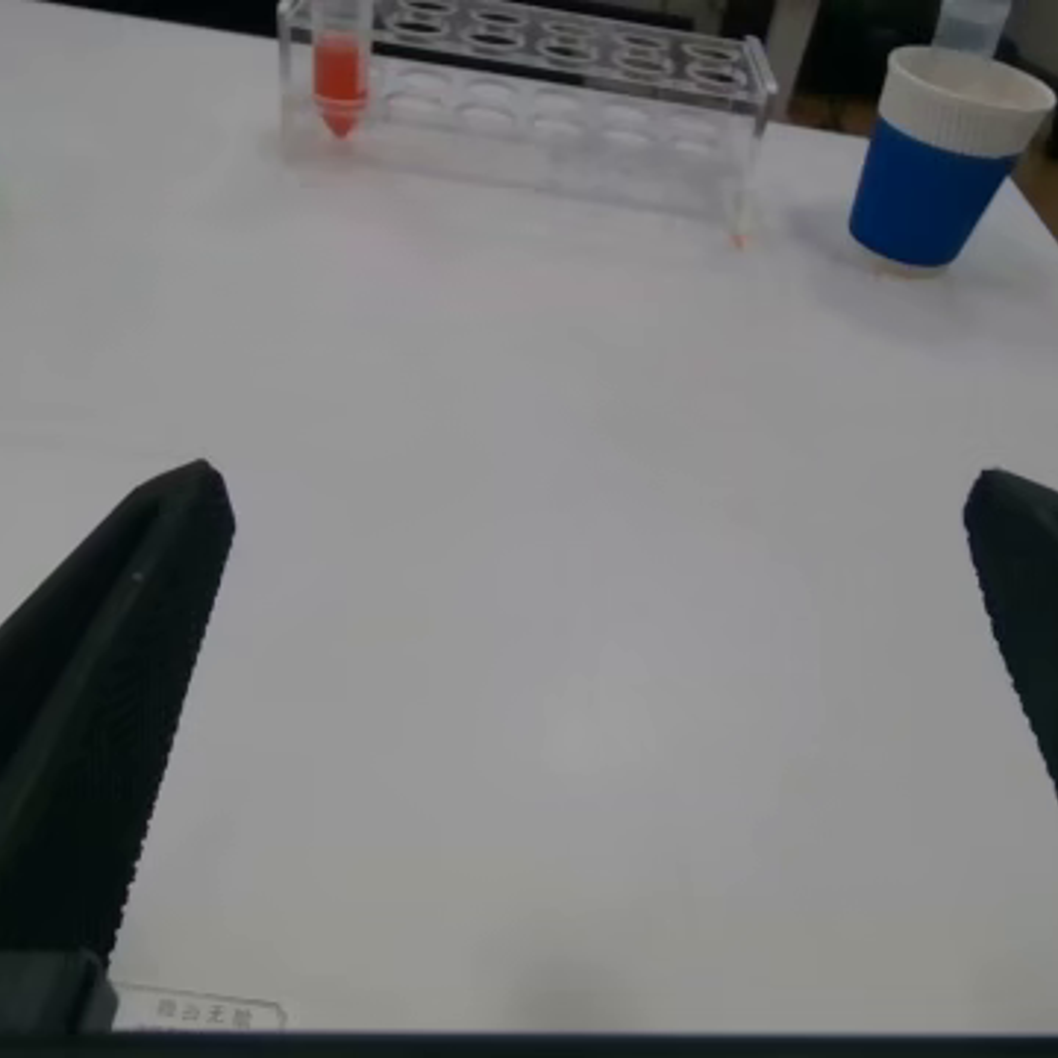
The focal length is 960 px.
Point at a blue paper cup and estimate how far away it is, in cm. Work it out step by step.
Position in the image: (962, 107)
Edge pixels: (871, 143), (1002, 177)
Span in the image = √((1002 - 871)² + (177 - 143)²) = 135 px
True span ≈ 6.4 cm
Distance from the camera = focal length · true span / span in the image = 960 · 6.4 / 135 = 45.5 cm
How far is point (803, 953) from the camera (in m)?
0.23
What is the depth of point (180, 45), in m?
0.57
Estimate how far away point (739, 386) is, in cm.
40.2
